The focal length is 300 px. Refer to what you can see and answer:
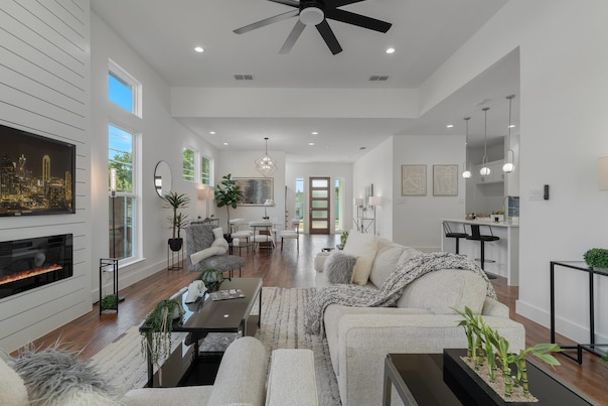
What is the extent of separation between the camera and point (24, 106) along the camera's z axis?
2.46m

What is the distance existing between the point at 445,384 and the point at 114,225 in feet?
14.6

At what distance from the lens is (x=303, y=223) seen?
505 inches

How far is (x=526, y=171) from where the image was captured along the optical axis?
3260 millimetres

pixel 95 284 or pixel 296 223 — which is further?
pixel 296 223

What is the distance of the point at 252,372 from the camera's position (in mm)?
1012

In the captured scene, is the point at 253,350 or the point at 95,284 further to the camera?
the point at 95,284

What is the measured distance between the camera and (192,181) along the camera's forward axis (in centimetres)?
722

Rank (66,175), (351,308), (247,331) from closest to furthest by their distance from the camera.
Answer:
(351,308)
(247,331)
(66,175)

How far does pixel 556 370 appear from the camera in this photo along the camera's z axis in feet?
7.35

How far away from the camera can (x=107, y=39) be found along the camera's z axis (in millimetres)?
3802

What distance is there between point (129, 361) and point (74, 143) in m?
2.23

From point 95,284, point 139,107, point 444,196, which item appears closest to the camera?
point 95,284

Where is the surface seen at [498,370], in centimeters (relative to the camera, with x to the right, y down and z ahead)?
(70, 60, 107)

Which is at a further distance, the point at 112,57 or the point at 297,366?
the point at 112,57

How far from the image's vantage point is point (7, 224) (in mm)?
2326

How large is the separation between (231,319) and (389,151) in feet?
22.4

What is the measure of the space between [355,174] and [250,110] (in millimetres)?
7212

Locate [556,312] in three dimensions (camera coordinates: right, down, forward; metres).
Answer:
(2.45, 1.07, 2.93)

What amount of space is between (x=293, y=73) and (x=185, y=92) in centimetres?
225

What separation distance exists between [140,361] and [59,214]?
1666 millimetres

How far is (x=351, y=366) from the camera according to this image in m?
1.43

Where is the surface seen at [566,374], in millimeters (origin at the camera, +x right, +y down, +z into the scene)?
(1903, 1244, 2182)
